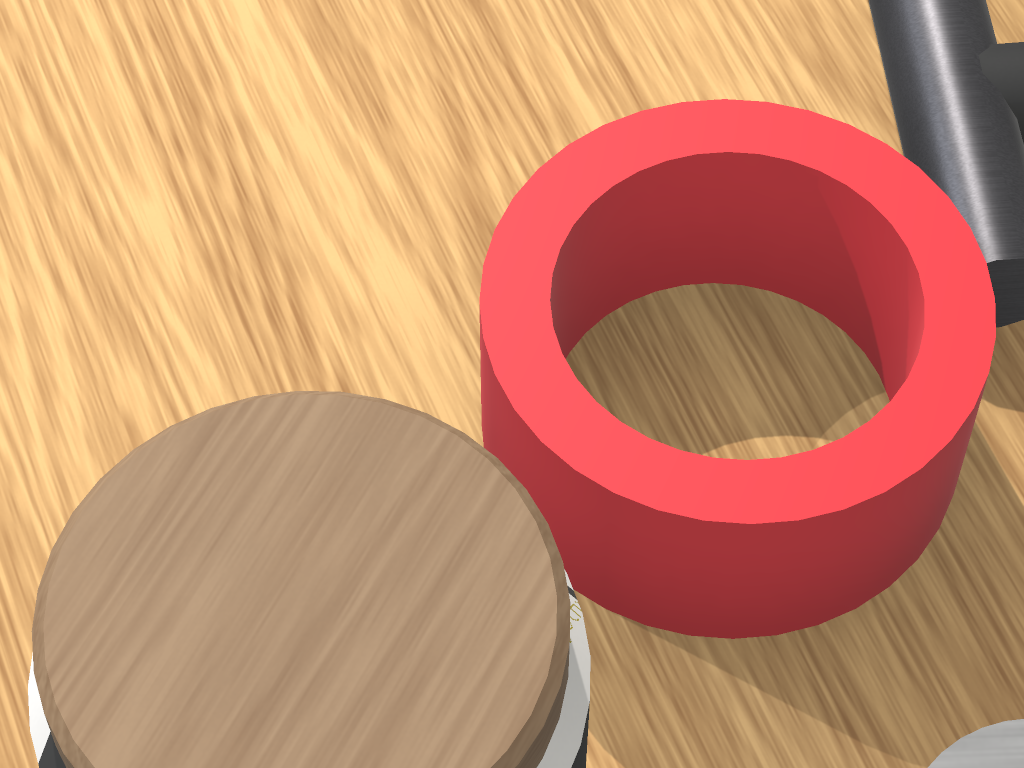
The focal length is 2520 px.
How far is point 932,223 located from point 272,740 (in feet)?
0.721

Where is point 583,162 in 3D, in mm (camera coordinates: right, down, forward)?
(15, -47, 531)

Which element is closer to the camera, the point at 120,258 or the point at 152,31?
the point at 120,258

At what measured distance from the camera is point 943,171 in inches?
22.07

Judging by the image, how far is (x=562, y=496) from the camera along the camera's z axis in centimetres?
50.3

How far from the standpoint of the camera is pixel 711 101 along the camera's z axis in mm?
540

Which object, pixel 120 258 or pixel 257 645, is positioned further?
pixel 120 258

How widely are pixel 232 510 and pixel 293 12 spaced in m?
0.261

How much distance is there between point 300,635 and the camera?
36.9 cm

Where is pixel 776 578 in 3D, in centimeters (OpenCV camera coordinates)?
(5.3, 3.9, 50.3)

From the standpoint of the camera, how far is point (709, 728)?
513mm

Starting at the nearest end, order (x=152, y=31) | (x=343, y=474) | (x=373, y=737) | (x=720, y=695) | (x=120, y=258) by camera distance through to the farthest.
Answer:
1. (x=373, y=737)
2. (x=343, y=474)
3. (x=720, y=695)
4. (x=120, y=258)
5. (x=152, y=31)

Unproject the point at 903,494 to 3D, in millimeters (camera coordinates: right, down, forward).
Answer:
(77, 22, 495)

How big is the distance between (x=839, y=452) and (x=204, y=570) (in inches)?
6.35

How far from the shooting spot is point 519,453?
50.9cm

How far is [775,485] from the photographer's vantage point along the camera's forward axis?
0.488 metres

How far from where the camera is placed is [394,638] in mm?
368

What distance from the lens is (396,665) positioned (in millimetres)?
366

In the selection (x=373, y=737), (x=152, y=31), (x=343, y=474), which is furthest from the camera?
(x=152, y=31)

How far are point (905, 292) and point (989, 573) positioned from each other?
0.062 metres

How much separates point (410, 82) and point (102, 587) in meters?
0.256

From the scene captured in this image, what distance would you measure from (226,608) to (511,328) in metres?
0.150

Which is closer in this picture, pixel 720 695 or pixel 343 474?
pixel 343 474
